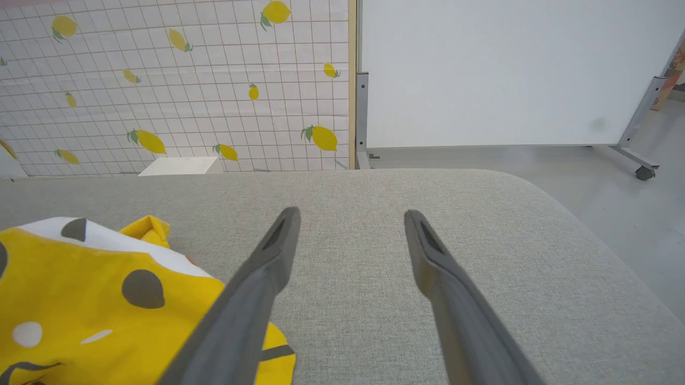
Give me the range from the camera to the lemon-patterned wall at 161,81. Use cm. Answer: 76 centimetres.
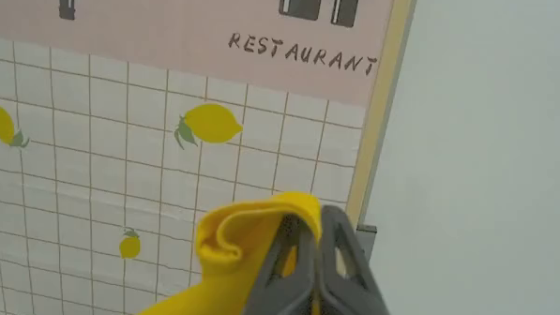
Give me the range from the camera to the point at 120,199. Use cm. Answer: 63 centimetres.
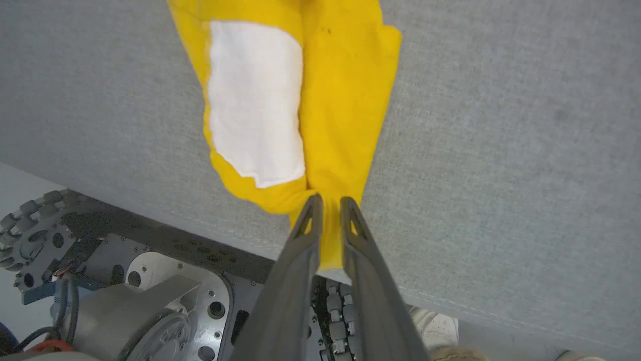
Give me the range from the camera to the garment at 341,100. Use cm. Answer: 11 centimetres.
